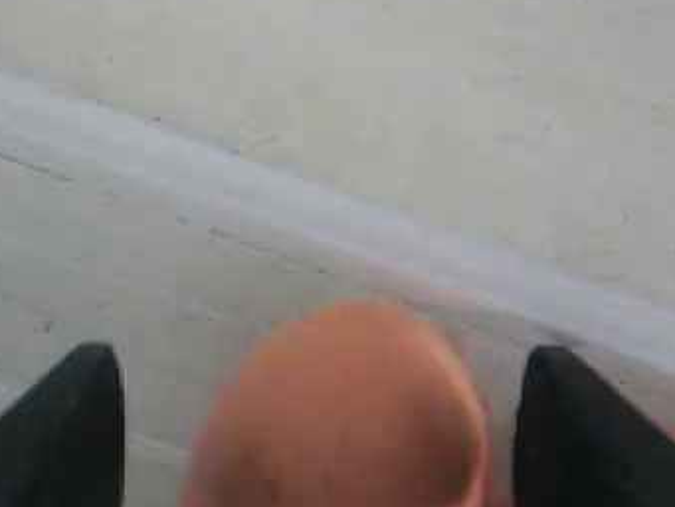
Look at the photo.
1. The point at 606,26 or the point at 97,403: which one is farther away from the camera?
the point at 606,26
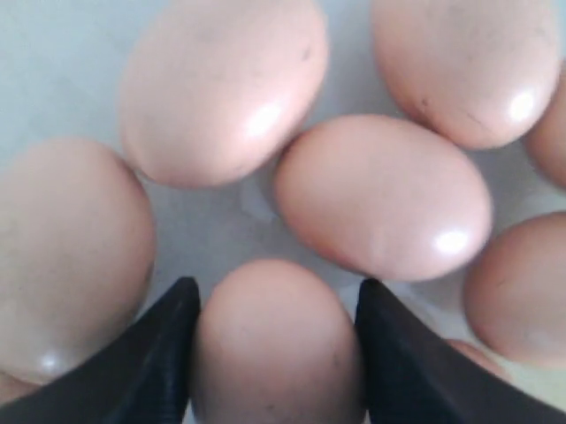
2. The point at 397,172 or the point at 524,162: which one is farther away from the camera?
the point at 524,162
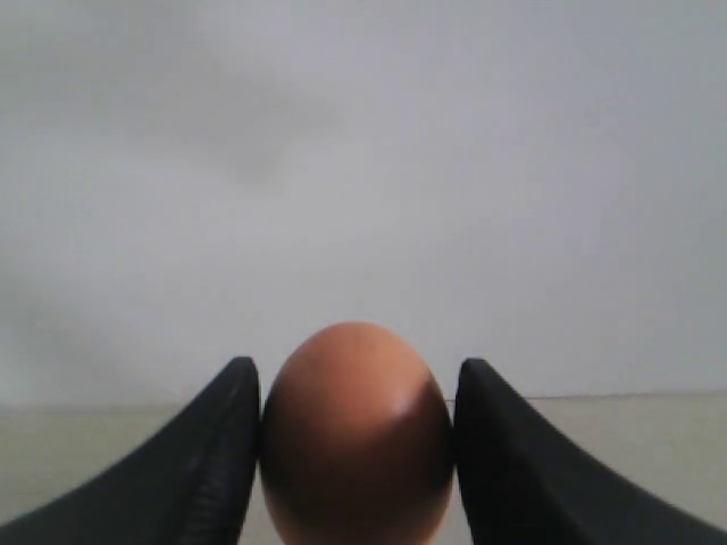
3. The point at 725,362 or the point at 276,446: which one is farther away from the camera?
the point at 725,362
